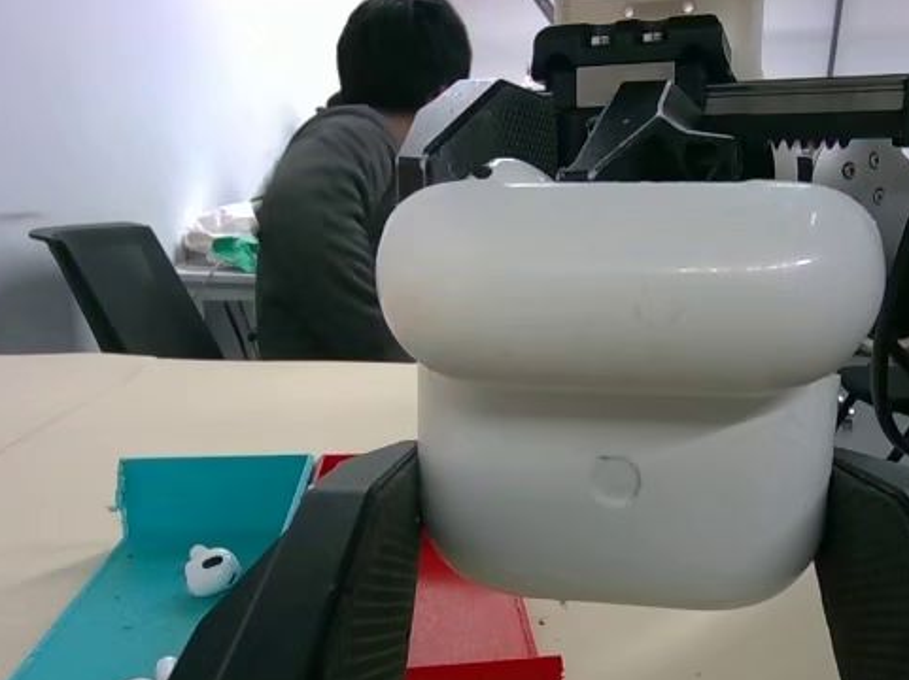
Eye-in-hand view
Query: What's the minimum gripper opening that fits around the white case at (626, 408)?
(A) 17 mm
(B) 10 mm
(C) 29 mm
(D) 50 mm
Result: D
